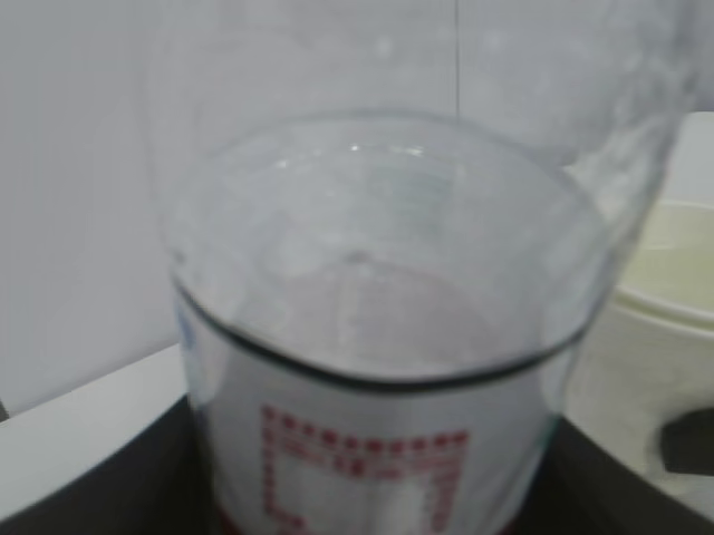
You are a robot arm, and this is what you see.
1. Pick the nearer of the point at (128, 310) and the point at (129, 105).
the point at (129, 105)
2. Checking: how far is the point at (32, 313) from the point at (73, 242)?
approx. 2.0 inches
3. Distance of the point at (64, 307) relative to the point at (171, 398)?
approx. 3.5 inches
